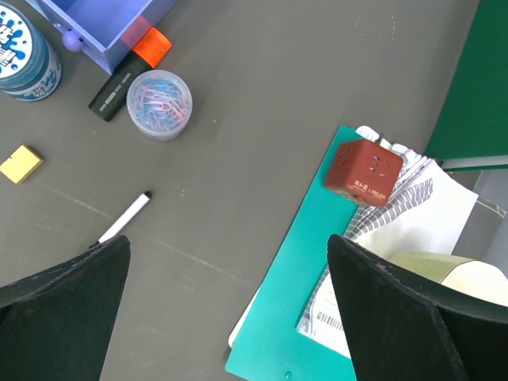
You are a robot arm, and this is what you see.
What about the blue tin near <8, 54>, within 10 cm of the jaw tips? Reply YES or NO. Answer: NO
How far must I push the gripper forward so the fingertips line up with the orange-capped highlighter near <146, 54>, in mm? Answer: Approx. 242 mm.
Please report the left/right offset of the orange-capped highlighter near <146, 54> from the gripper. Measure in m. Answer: My estimate is 0.085 m to the left.
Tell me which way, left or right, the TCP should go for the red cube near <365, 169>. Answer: Going by the photo, right.
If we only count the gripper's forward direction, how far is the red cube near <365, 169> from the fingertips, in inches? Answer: Something like 6.3 in.
